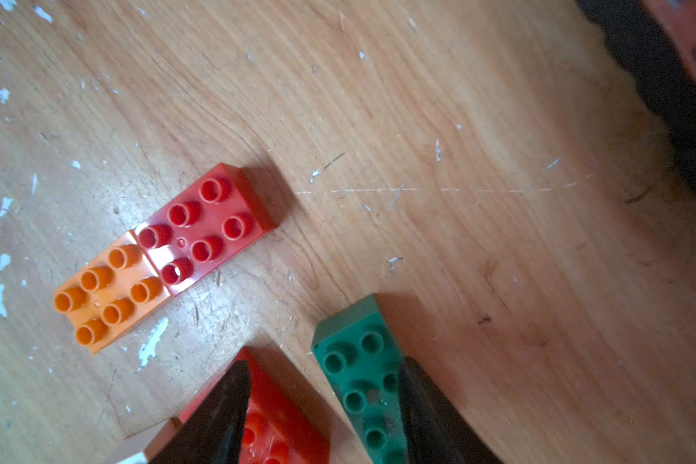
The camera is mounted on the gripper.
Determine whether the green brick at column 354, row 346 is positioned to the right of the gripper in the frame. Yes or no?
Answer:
Yes
